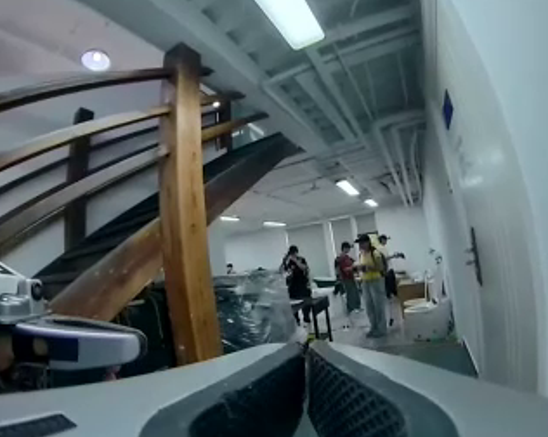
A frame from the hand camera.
I need to know which of the spot at pixel 299,14 and the spot at pixel 422,101 is farther from the camera.
1: the spot at pixel 422,101
2: the spot at pixel 299,14
1
Say which is nearer to the lens: the spot at pixel 458,99 or the spot at pixel 165,70.
1: the spot at pixel 458,99
2: the spot at pixel 165,70
1
please estimate depth for the spot at pixel 136,106
1: 372.6 inches
2: 102.4 inches
3: 195.3 inches
4: 710.7 inches
2
What distance is the spot at pixel 451,78 from the camera at?
1: 24.3 inches
2: 35.7 inches
2
Not the pixel distance, the real one: how far is the spot at pixel 136,106 from the spot at pixel 422,101?
1: 191.5 inches
2: 69.1 inches
3: 318.8 inches
4: 115.1 inches
4
How much distance separates the camera from the spot at pixel 455,82?
1: 21.3 inches
2: 34.6 inches
2
Determine the distance from the spot at pixel 458,99 to the spot at pixel 299,14.
1: 100.1 inches
2: 58.4 inches
3: 34.1 inches
4: 19.9 inches
3
How far is the spot at pixel 451,78 away from the spot at pixel 165,70?
1: 103.6 inches
2: 55.7 inches
3: 192.8 inches
2
